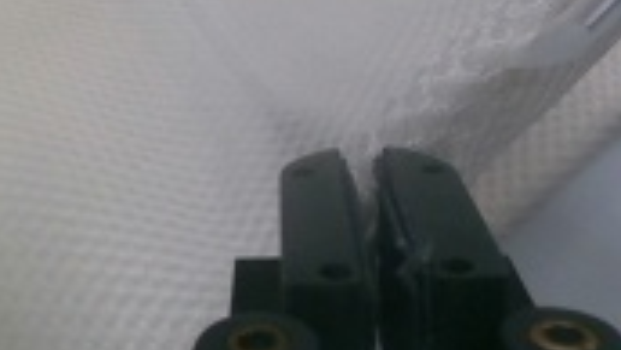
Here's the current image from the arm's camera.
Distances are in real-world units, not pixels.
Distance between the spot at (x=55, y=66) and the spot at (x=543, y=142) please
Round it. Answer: 13 cm
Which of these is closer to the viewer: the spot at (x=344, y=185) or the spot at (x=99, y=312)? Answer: The spot at (x=344, y=185)
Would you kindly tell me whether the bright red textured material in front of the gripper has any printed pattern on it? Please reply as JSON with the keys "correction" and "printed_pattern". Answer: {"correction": "The textured material is white or pale grey, not bright red.", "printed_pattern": "none visible"}
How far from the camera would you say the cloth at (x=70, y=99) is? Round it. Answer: 20 cm
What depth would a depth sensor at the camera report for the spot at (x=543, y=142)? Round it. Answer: 19 cm
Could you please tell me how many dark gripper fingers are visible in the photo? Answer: There are two dark gripper fingers visible.
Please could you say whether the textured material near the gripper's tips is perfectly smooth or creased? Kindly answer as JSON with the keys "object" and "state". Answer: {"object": "textured material", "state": "creased"}
